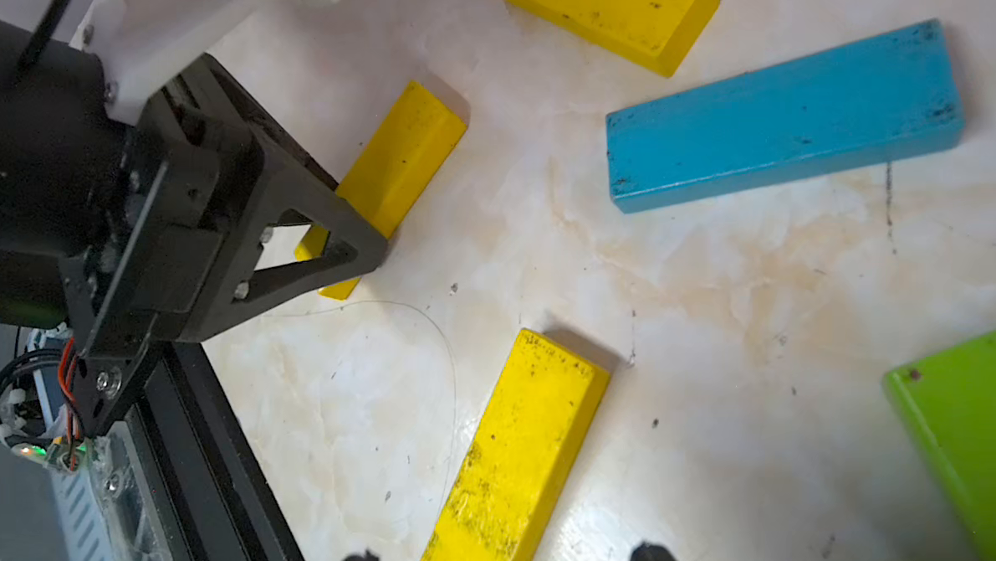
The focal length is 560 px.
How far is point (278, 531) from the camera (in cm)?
24.0
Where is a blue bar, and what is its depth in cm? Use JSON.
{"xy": [855, 106], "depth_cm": 15.0}
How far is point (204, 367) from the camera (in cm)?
29.2
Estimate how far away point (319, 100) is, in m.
0.296
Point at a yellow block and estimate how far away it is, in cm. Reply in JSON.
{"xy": [549, 385], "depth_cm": 17.7}
